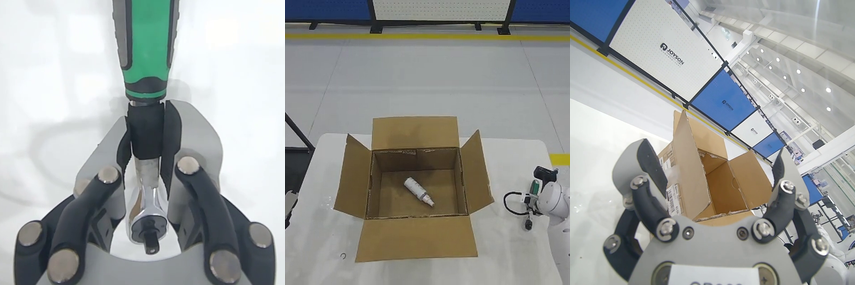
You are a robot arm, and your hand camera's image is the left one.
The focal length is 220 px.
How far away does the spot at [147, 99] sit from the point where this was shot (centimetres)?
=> 9.4 cm.
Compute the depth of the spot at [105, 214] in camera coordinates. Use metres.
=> 0.081 m.
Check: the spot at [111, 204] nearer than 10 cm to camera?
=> Yes.
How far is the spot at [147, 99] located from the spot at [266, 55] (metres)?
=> 0.071 m.
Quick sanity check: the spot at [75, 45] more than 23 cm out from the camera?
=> No.
